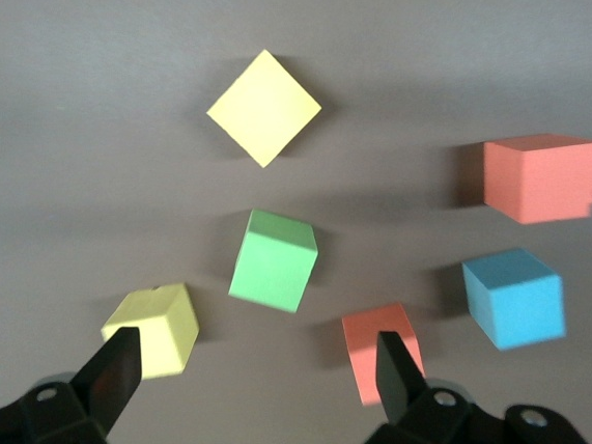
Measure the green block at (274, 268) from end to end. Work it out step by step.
Real span ≈ 8.2 cm
Opposite edges: (264, 304), (288, 218)
Span in the image = √((288 - 264)² + (304 - 218)²) = 89 px
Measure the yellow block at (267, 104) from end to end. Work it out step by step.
Real span ≈ 6.2 cm
Opposite edges: (235, 139), (293, 78)
Span in the image = √((293 - 235)² + (139 - 78)²) = 84 px
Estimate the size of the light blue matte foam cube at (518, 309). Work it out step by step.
Real span ≈ 8.6 cm
Opposite edges: (505, 251), (526, 344)
Span in the image = √((526 - 505)² + (344 - 251)²) = 95 px
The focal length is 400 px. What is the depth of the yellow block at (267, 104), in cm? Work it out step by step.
Depth = focal length × real span / span in the image = 400 × 6.2 / 84 = 29.5 cm
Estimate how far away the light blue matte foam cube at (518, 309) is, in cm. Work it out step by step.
Depth = focal length × real span / span in the image = 400 × 8.6 / 95 = 36.2 cm
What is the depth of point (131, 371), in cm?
14.4
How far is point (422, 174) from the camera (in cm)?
37.3
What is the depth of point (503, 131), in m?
0.361
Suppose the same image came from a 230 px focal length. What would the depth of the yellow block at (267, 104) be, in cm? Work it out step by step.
Depth = focal length × real span / span in the image = 230 × 6.2 / 84 = 17.0 cm
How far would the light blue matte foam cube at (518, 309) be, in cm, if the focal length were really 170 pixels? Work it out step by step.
Depth = focal length × real span / span in the image = 170 × 8.6 / 95 = 15.4 cm
